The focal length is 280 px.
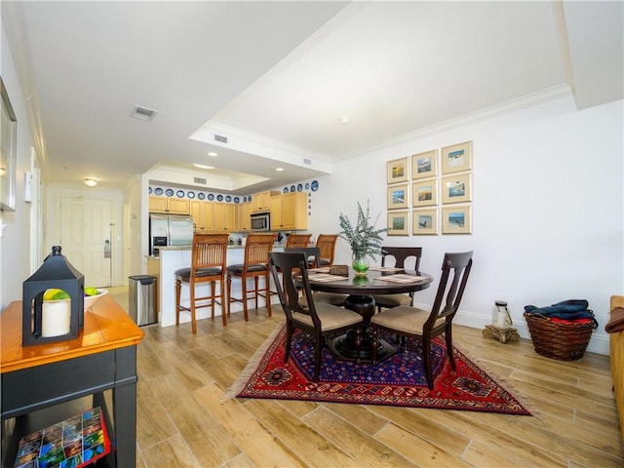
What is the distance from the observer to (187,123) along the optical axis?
2.79 meters

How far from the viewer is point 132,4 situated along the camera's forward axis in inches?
56.1

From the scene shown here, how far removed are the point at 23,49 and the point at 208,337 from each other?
2673 millimetres

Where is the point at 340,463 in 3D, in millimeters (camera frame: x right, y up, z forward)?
(136, -1086, 1306)

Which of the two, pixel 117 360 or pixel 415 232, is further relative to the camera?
pixel 415 232

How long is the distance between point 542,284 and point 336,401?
97.1 inches

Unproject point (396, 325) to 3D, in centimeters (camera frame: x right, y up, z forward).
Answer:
(62, -67, 202)

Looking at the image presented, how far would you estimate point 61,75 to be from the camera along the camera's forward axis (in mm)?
1997

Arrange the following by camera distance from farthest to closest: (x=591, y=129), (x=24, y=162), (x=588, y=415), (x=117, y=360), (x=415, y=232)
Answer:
1. (x=415, y=232)
2. (x=591, y=129)
3. (x=24, y=162)
4. (x=588, y=415)
5. (x=117, y=360)

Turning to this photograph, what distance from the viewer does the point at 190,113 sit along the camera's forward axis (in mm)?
2600

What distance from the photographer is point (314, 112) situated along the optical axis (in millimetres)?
3123

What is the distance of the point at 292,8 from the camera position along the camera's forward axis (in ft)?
4.73

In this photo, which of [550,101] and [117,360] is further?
[550,101]

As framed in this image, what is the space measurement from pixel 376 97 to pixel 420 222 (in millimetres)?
1721

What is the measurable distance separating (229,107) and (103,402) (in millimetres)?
2761

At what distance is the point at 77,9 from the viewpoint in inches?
56.8

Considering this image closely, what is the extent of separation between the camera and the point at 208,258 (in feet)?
10.6

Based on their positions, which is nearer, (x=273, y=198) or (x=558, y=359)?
(x=558, y=359)

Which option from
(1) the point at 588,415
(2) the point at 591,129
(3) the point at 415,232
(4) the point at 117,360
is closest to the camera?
(4) the point at 117,360

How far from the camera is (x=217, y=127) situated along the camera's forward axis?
3.44m

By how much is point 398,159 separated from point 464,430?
10.7 feet

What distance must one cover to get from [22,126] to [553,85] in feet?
14.6

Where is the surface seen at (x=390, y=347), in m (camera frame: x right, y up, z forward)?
(0.72, -1.04, 2.53)
